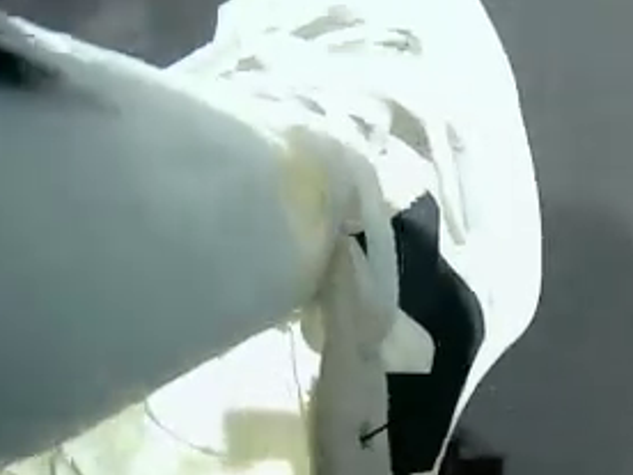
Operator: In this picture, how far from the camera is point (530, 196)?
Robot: 20.2 centimetres
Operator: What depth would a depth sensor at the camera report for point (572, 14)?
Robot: 21.8 centimetres
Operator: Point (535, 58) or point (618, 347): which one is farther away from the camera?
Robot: Point (535, 58)
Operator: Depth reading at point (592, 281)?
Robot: 19.2 centimetres
